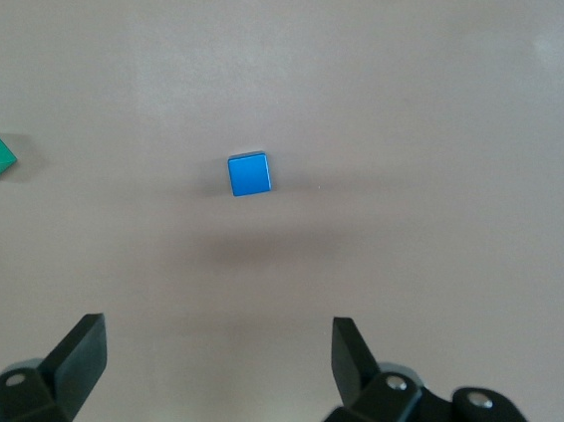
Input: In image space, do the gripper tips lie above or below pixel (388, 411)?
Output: The gripper tips appear above pixel (388, 411) in the 2D image.
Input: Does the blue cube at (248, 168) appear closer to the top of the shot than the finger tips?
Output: Yes.
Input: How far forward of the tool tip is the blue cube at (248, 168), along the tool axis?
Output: The blue cube at (248, 168) is 0.338 metres ahead.
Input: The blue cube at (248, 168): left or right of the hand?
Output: It's right for the blue cube at (248, 168).
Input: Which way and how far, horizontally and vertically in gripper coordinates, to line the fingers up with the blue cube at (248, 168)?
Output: It's 0.015 metres right and 0.042 metres up.
